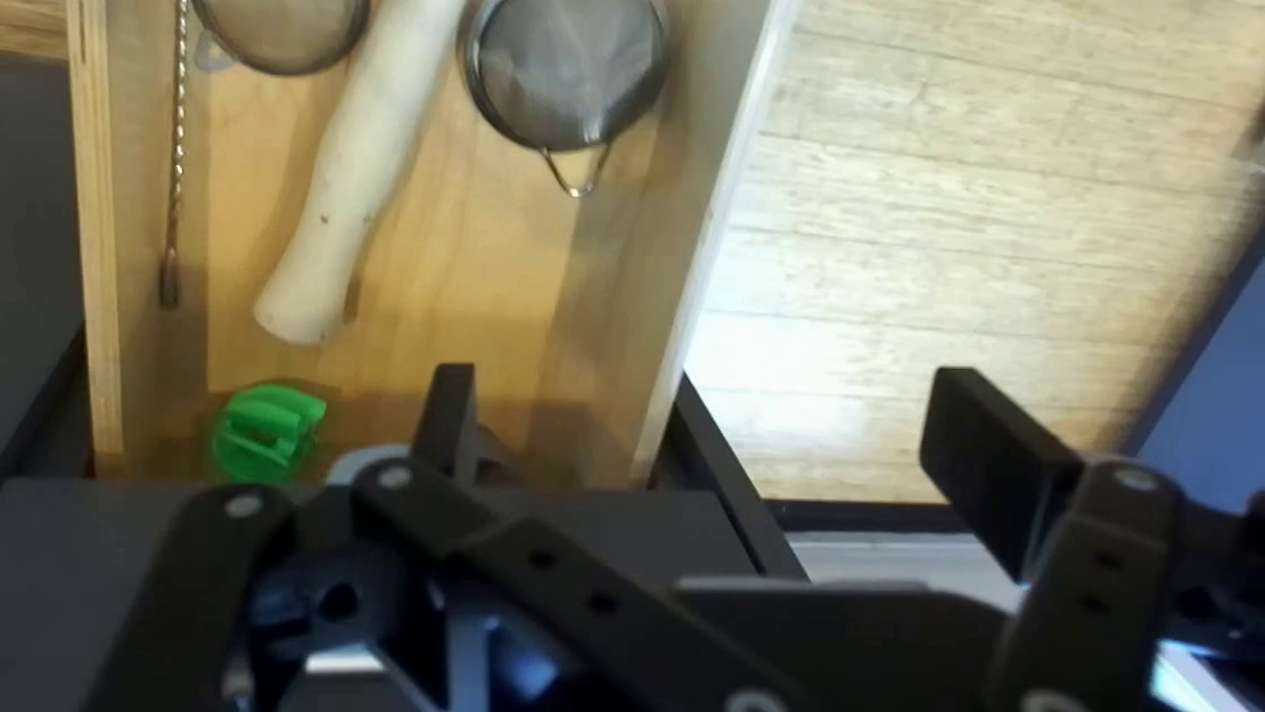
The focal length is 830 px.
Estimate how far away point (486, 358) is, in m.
0.489
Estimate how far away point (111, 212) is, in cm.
32.8
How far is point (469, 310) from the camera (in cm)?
47.3
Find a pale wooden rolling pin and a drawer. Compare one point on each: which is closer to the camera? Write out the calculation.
Pale wooden rolling pin: pixel (367, 146), depth ≈ 37.5 cm
Drawer: pixel (523, 280), depth ≈ 47.0 cm
Comparison: 37.5 < 47.0
Answer: pale wooden rolling pin
